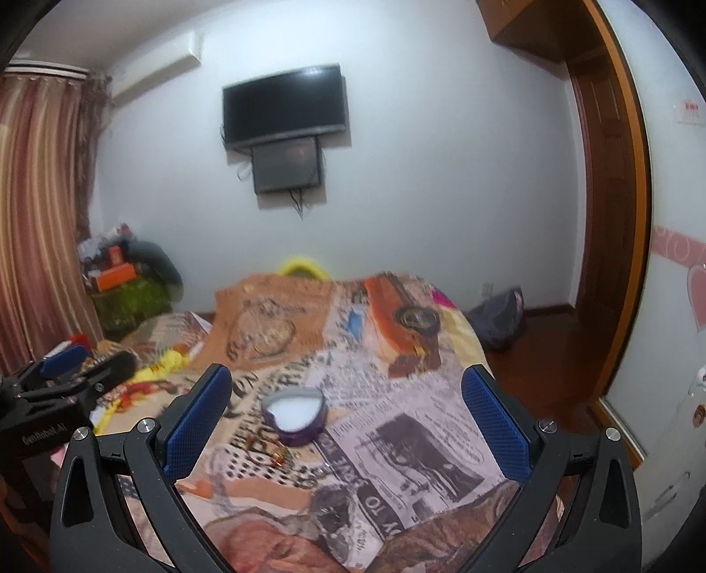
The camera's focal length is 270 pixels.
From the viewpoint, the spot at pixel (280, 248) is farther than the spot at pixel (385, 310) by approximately 0.767 metres.
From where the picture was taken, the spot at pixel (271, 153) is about 1.359 metres away.
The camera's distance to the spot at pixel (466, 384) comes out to 0.110 metres.
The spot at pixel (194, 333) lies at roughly 1.061 metres from the camera.
